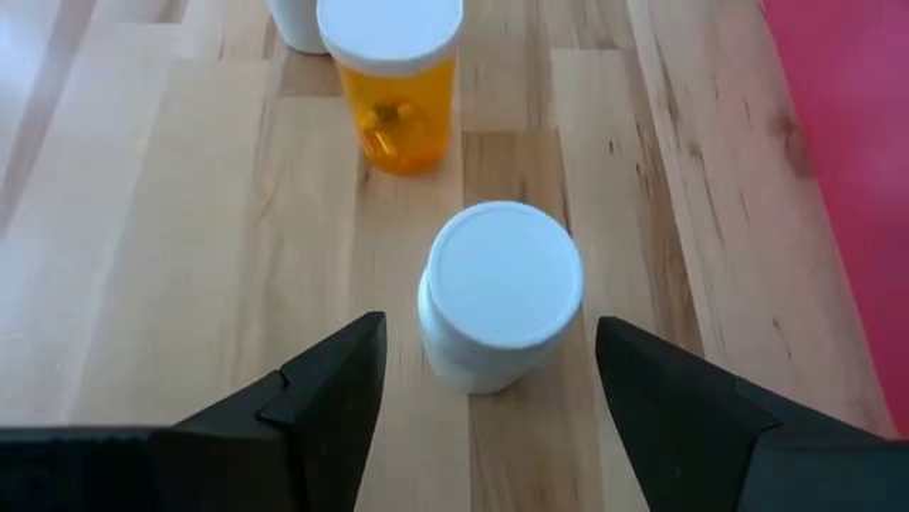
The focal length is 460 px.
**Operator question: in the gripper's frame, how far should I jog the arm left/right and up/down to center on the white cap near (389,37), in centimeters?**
Move 3.0 centimeters left and 7.1 centimeters up.

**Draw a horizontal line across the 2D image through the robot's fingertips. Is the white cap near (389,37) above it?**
Yes.

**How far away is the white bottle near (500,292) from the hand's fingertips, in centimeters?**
About 1.5 centimeters from the white bottle near (500,292).

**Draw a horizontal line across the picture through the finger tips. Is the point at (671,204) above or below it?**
The point at (671,204) appears above the finger tips in the picture.

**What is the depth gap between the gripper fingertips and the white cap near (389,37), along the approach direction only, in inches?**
About 2.0 inches along the axis.

